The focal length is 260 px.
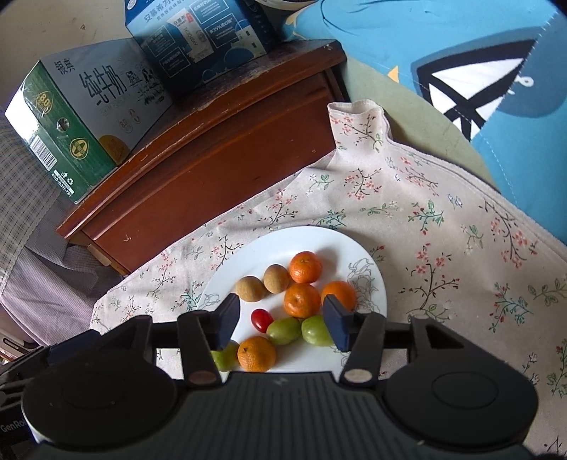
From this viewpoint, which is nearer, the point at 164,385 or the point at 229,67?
the point at 164,385

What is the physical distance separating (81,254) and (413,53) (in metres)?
0.705

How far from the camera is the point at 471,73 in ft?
0.325

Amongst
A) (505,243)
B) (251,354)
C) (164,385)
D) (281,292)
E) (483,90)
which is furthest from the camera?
(281,292)

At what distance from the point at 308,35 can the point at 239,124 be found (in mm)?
183

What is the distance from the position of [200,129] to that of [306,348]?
10.31 inches

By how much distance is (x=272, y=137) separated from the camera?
32.8 cm

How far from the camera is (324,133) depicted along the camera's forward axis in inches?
13.35

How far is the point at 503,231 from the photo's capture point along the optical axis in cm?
13.5

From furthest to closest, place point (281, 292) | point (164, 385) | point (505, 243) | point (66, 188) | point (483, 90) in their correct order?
point (66, 188), point (281, 292), point (505, 243), point (483, 90), point (164, 385)

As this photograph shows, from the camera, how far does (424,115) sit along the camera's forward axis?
17.5 cm

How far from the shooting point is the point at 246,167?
0.349 metres

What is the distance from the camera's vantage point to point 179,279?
360 millimetres

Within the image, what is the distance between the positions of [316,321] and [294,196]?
0.201 meters

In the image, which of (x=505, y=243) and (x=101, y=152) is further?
(x=101, y=152)

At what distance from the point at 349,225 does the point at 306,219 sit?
0.061m

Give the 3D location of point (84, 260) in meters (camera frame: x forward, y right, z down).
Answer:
(0.508, -0.471, 0.054)

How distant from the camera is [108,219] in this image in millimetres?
342

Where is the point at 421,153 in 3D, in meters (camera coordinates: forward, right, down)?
(0.184, 0.114, -0.068)

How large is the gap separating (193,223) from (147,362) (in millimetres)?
352

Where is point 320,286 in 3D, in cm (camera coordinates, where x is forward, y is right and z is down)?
(25.1, 3.9, 4.7)

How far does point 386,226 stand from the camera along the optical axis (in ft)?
0.852

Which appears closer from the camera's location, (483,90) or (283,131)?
(483,90)
